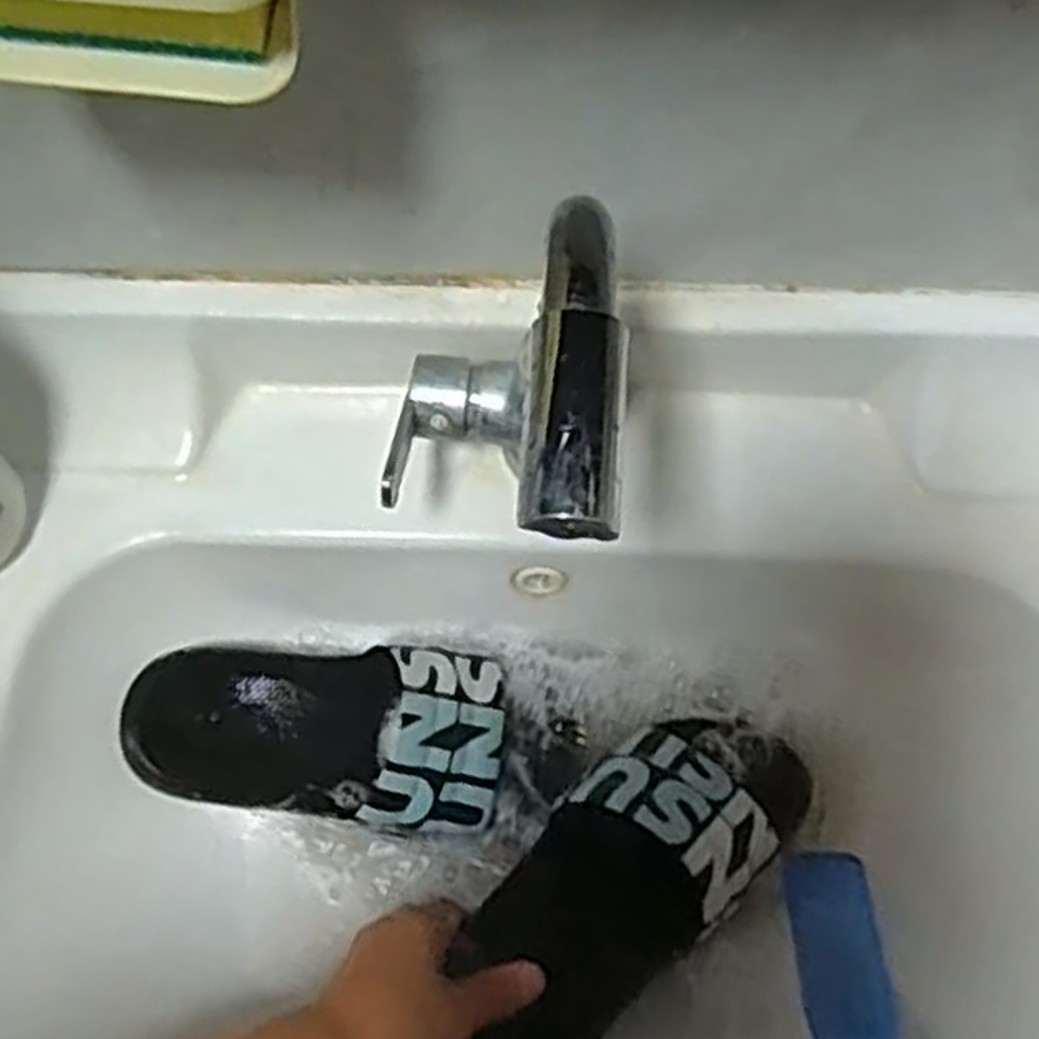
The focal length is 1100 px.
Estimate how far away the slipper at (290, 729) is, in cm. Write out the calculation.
Edge pixels: (119, 739), (507, 739)
True span across the view ~ 20.8 cm
Span in pixels = 507 - 119 = 388 px
Distance = focal length * true span / span in pixels = 1100 * 20.8 / 388 = 59.0 cm
